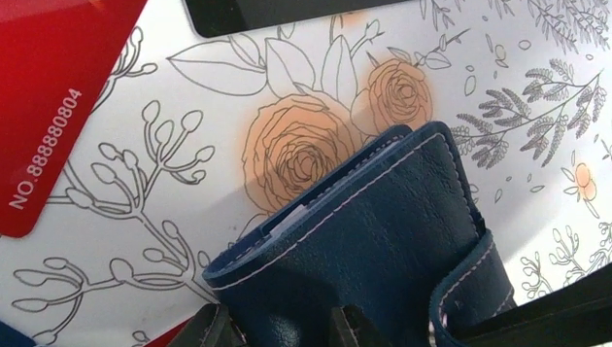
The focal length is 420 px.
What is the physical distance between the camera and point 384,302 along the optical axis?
109mm

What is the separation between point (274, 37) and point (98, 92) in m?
0.048

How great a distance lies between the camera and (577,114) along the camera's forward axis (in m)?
0.187

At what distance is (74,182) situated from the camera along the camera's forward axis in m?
0.084

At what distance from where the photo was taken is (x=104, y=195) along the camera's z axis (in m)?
0.087

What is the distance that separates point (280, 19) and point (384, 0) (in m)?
0.040

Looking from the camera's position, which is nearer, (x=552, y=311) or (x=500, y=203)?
(x=552, y=311)

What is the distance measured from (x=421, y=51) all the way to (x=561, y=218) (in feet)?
0.306

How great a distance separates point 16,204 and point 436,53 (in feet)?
0.425

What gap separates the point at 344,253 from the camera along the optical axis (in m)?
0.104

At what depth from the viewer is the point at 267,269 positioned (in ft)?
0.314

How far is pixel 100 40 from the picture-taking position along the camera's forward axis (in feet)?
0.292

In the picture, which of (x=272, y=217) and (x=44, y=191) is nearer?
(x=44, y=191)

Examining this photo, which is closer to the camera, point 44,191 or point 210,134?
point 44,191

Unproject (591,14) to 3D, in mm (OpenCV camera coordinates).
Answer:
(129, -72, 200)

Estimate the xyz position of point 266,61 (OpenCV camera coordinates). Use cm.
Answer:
(-1.1, -2.9, 11.1)

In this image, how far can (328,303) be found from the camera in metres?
0.101

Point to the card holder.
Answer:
[375,236]
